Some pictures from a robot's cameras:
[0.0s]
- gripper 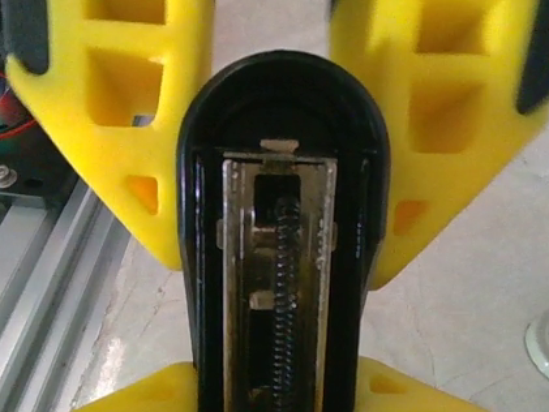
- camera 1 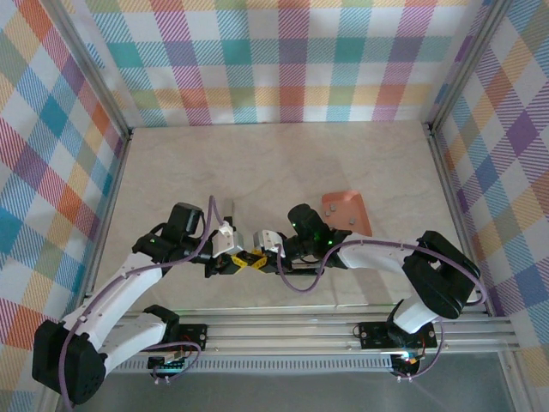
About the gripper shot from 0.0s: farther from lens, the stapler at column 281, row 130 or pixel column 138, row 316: Pixel column 138, row 316
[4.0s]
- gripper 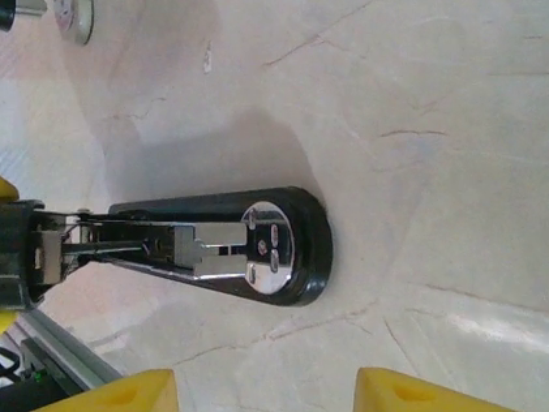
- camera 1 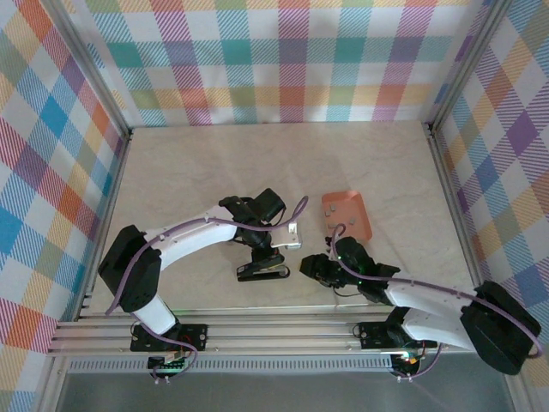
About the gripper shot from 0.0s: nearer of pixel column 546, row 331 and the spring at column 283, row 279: The spring at column 283, row 279
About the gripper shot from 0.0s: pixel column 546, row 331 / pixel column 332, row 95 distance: 0.214 m
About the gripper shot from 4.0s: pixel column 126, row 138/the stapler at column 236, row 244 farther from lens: Pixel column 126, row 138
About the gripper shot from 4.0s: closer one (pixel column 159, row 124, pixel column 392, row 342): Pixel column 392, row 342
